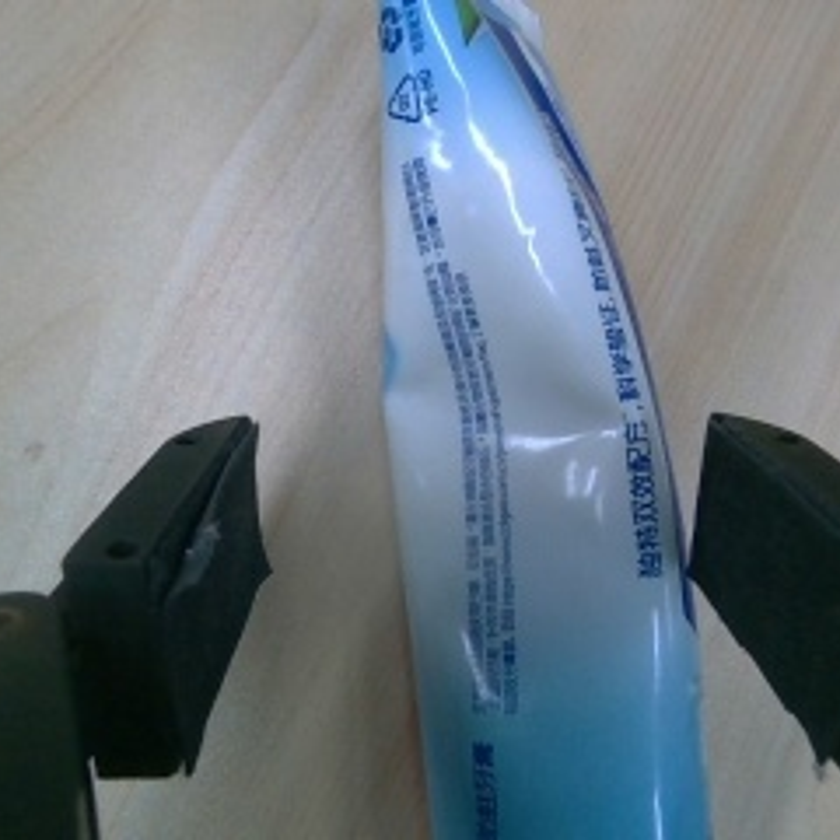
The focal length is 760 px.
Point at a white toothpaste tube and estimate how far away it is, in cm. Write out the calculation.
Position in the image: (537, 509)
Edges: (391, 436), (655, 405)
Apparent size = sqrt((655 - 391)^2 + (436 - 405)^2) = 266 px
True size ≈ 4.1 cm
Distance = focal length * true size / apparent size = 760 * 4.1 / 266 = 11.7 cm
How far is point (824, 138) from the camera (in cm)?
16.3
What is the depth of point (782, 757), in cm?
14.2
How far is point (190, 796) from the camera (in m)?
0.128
